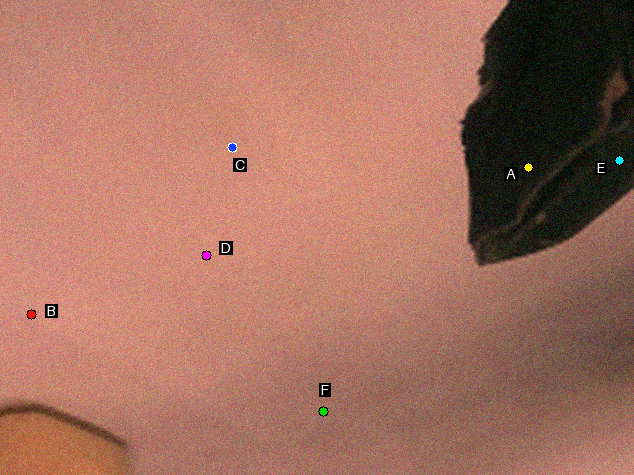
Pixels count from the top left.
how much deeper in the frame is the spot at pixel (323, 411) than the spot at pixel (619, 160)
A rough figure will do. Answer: Roughly 30cm.
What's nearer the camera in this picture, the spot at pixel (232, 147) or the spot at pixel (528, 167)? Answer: The spot at pixel (528, 167).
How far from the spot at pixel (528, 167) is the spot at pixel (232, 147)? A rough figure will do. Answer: Roughly 16cm.
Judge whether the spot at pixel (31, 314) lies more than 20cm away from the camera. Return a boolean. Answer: True
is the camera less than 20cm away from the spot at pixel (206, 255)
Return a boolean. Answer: False
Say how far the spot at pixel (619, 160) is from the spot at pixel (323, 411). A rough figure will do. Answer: Roughly 32cm.
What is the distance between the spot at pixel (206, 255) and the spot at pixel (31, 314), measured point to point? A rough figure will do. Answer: Roughly 8cm.
